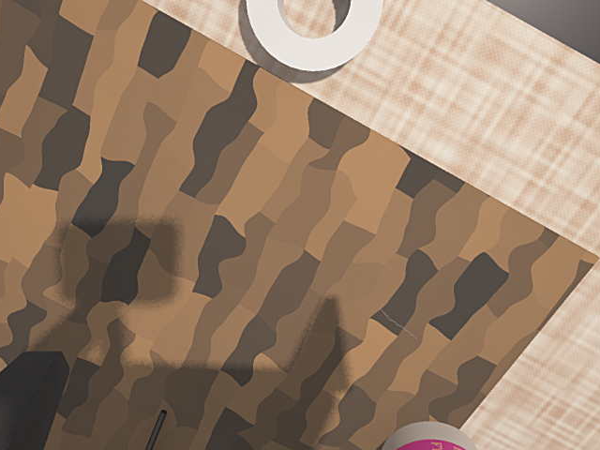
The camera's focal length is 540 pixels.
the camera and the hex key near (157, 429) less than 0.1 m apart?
No.
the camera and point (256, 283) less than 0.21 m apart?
No.
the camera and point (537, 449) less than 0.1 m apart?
No.
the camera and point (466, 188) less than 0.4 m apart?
Yes.
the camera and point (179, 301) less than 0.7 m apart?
Yes.
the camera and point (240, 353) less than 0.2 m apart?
No.
